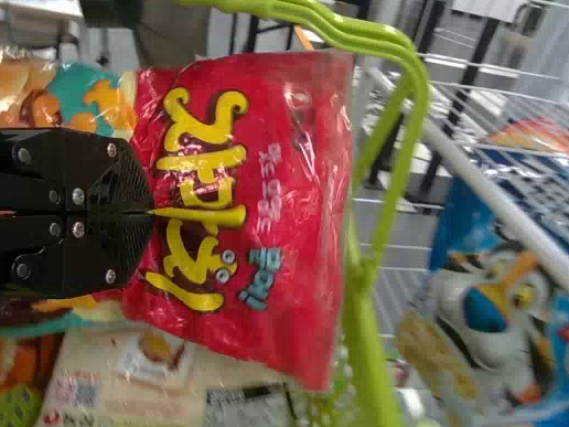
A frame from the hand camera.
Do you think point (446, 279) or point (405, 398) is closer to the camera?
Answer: Between point (405, 398) and point (446, 279), the nearer to the camera turns out to be point (446, 279).
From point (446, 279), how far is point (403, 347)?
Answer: Point (446, 279) and point (403, 347) are 0.101 m apart.
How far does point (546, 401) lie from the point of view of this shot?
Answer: From where the picture was taken, point (546, 401) is about 0.354 m away.
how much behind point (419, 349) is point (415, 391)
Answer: Relative to the camera, point (415, 391) is deeper than point (419, 349) by 0.221 m.
